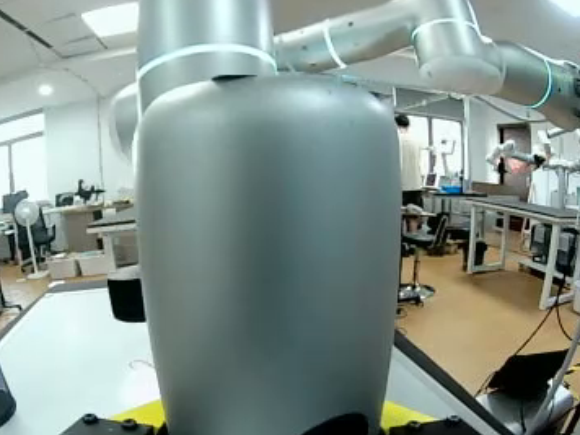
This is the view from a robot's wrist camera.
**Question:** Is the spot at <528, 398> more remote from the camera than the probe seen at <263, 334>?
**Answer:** yes

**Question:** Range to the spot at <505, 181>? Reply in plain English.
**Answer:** The distance from the camera to the spot at <505, 181> comes out to 497.2 cm.

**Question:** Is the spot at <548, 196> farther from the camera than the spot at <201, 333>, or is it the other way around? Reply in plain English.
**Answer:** Depth comparison of the spot at <548, 196> and the spot at <201, 333>: the farther is the spot at <548, 196>.

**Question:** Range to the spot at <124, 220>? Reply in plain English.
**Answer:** The range from the camera to the spot at <124, 220> is 175.6 cm.

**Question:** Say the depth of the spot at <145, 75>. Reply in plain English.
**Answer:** By my estimate, the spot at <145, 75> is 19.9 cm from the camera.

